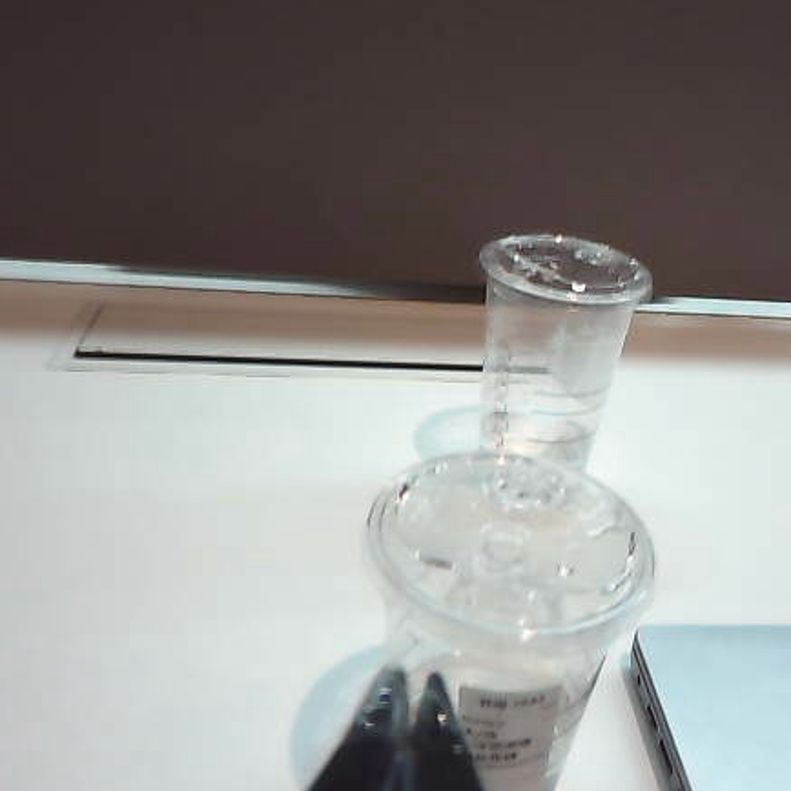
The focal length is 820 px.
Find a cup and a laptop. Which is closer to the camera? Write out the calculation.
Cup: at (513, 564), depth ~ 25.5 cm
Laptop: at (760, 717), depth ~ 34.7 cm
Comparison: 25.5 < 34.7
Answer: cup
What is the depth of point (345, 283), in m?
0.761
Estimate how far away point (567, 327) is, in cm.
42.7
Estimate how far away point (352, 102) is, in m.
0.641
